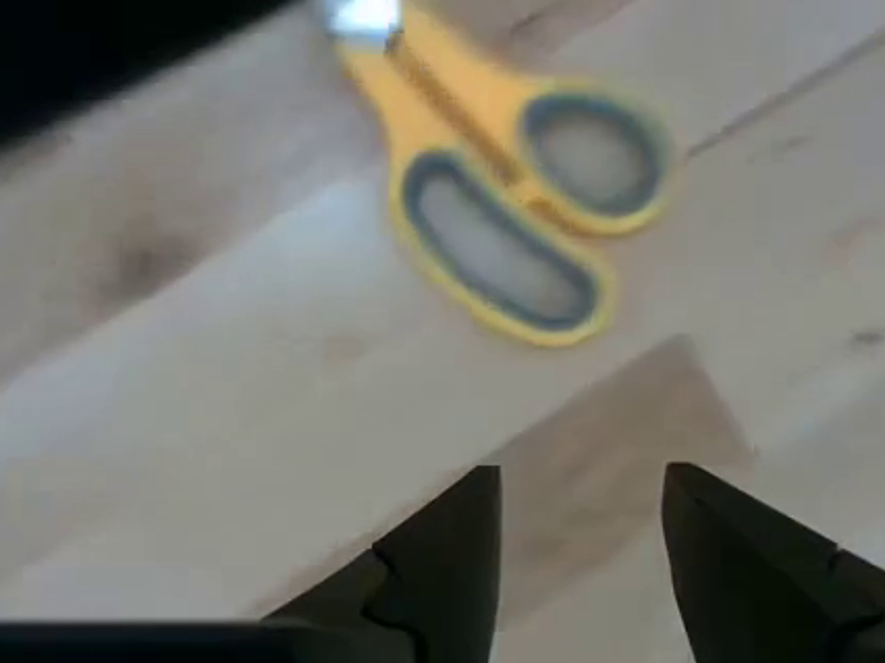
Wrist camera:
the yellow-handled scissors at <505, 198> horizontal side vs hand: Left
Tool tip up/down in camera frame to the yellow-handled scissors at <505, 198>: Up
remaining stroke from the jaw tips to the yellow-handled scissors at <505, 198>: 4.0 inches
